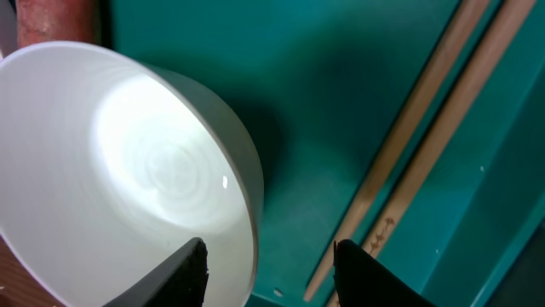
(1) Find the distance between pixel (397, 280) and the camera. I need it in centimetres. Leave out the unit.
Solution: 6.4
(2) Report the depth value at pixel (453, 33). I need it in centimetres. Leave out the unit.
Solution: 9.3
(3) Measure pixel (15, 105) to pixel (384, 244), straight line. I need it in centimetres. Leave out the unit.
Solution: 16.0
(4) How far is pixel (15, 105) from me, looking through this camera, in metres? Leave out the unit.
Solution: 0.102
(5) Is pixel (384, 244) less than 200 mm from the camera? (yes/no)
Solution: yes
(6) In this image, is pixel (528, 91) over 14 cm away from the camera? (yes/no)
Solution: no
